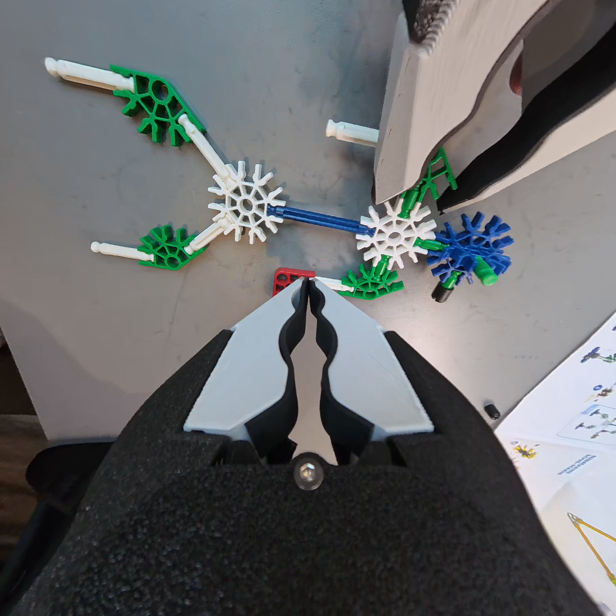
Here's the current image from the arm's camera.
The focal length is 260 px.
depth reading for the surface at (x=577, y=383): 21.0 cm
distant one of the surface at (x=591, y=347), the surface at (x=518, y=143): the surface at (x=591, y=347)
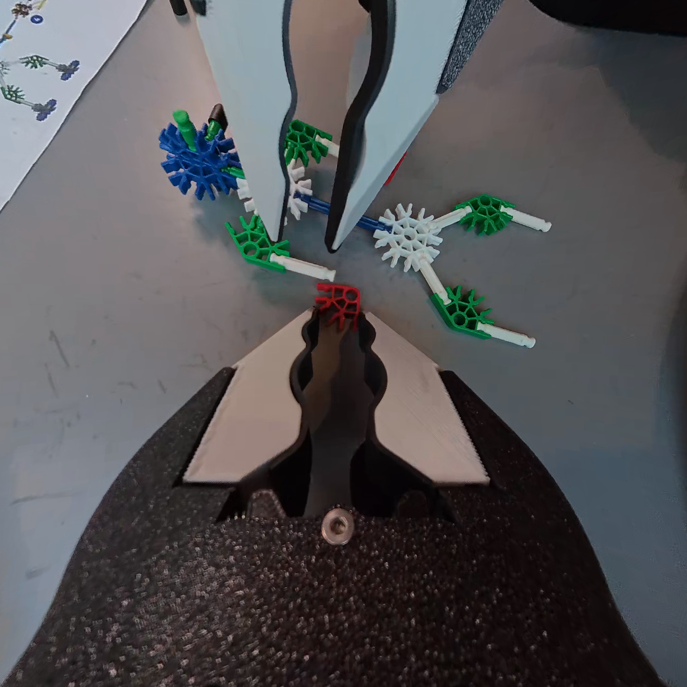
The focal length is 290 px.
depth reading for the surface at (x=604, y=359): 16.3 cm
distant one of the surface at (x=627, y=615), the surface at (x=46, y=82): the surface at (x=46, y=82)
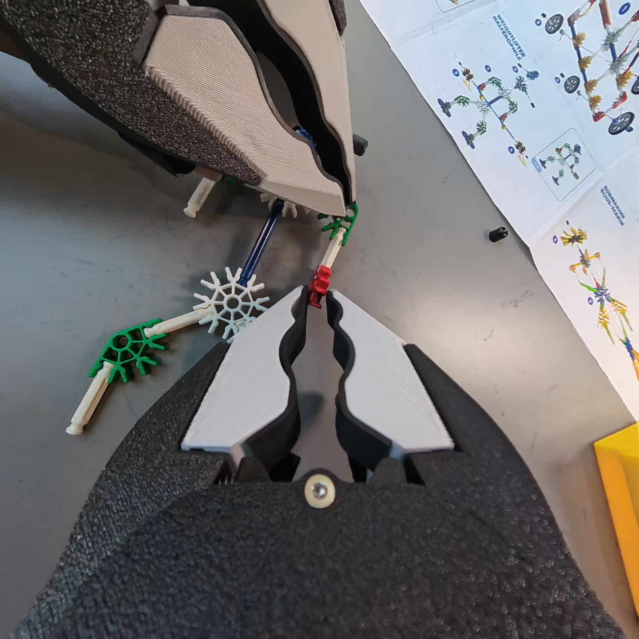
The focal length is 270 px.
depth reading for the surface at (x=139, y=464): 6.0 cm
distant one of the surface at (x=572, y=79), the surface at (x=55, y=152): the surface at (x=572, y=79)
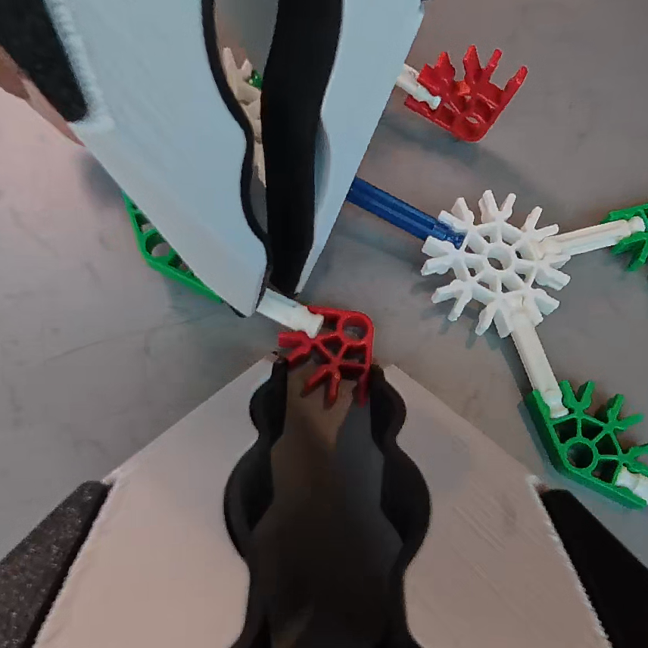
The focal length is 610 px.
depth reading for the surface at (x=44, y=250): 16.7 cm
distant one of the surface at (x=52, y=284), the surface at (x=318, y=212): the surface at (x=52, y=284)
